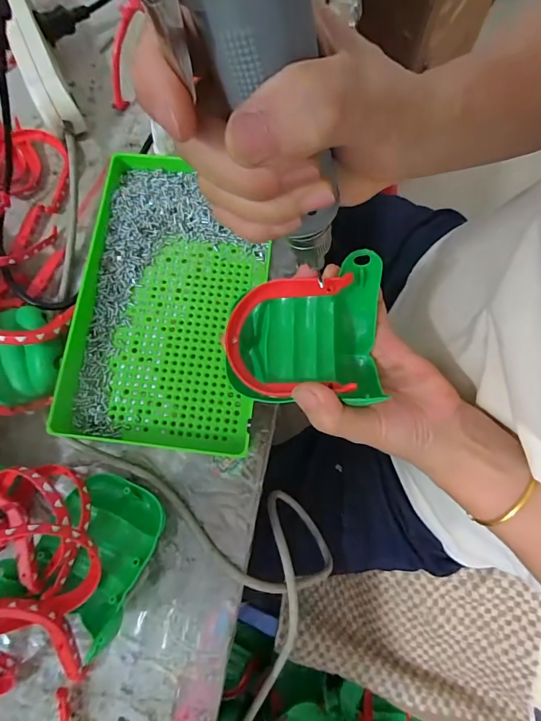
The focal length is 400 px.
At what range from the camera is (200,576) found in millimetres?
299

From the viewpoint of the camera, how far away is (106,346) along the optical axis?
0.329 m

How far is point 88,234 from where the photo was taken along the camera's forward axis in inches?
14.77

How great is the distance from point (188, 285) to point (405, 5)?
0.751 metres

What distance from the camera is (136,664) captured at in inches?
11.17

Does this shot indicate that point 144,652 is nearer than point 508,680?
Yes

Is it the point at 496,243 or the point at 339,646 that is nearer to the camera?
the point at 496,243

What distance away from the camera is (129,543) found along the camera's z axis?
27.9 cm

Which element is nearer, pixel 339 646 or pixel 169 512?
pixel 169 512

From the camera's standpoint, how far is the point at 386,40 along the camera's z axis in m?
0.757

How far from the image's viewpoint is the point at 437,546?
0.414m

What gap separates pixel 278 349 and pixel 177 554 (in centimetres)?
17.7

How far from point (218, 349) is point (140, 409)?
7.9cm

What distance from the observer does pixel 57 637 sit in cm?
26.0

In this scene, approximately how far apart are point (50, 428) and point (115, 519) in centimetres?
8.1

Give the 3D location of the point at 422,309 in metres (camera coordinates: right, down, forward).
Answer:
(0.134, -0.045, 0.351)

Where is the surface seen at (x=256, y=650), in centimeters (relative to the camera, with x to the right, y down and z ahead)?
(-2.3, 45.7, 62.6)

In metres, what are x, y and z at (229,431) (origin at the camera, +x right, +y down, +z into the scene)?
(-0.033, 0.056, 0.316)

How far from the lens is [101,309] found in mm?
334

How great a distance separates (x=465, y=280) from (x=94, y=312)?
30.8 cm

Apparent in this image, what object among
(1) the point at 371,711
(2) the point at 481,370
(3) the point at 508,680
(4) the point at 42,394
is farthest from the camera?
(1) the point at 371,711

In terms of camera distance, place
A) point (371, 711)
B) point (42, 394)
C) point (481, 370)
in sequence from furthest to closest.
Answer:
point (371, 711)
point (42, 394)
point (481, 370)

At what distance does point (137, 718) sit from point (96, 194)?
1.408 ft
